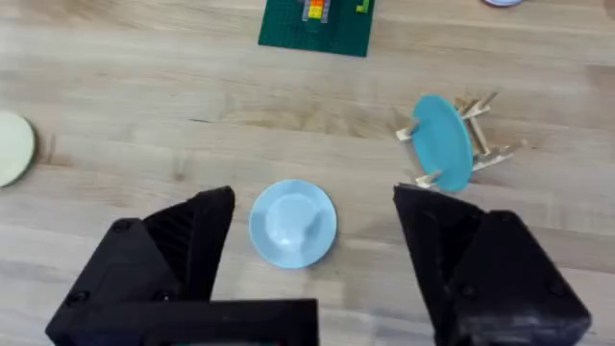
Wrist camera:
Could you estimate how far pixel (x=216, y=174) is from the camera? 48.5 centimeters
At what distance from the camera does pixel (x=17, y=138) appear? 51.9 centimeters
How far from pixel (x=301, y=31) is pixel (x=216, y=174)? 24.1 centimeters
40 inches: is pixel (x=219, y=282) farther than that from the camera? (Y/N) N
